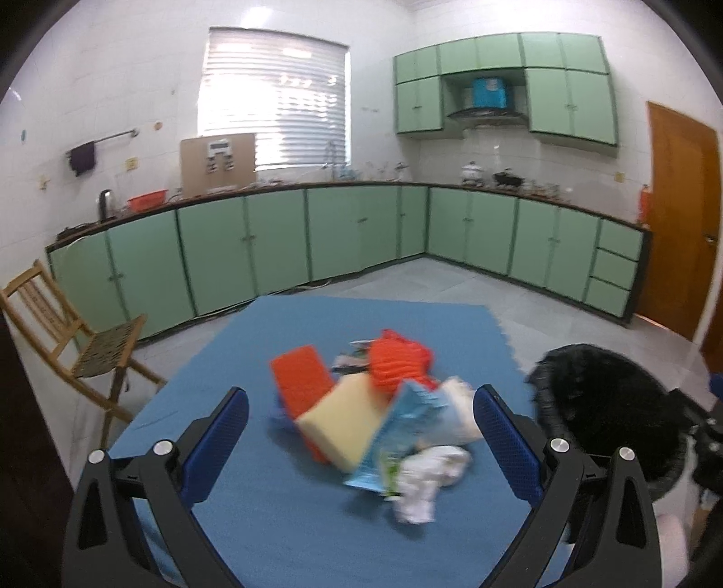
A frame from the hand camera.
1. Does the light blue milk carton at pixel x=390, y=441 sit beyond the 9 cm mark from the camera?
Yes.
2. Which has more distance from the camera: the point at x=264, y=277 or the crumpled white tissue at pixel x=427, y=479?
The point at x=264, y=277.
3. The blue tablecloth at pixel x=280, y=520 or the point at x=419, y=326, farther from camera?
The point at x=419, y=326.
4. what depth is the yellow sponge at pixel x=343, y=418 at
~25 cm.
5. What's the 3D distance the crumpled white tissue at pixel x=427, y=479 to the light blue milk carton at pixel x=390, y=441?
~5 cm.
6. Is the point at x=284, y=359 less than 20 cm from the camera?
No.
